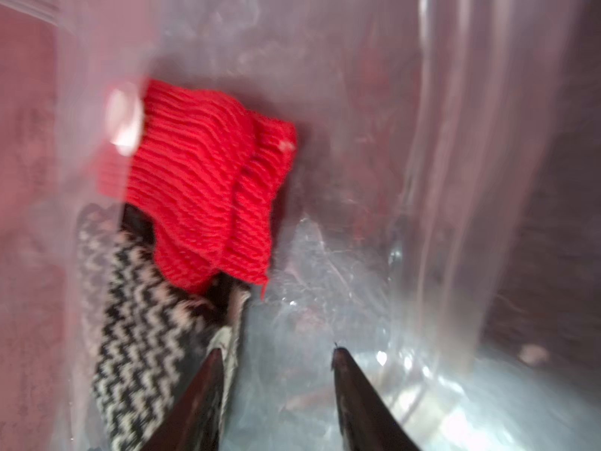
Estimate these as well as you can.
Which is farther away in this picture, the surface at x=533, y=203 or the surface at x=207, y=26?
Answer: The surface at x=207, y=26.
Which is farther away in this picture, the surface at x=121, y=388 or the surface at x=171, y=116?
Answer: The surface at x=121, y=388.
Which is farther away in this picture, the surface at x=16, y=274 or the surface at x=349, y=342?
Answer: The surface at x=16, y=274.
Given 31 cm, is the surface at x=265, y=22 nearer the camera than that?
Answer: Yes.
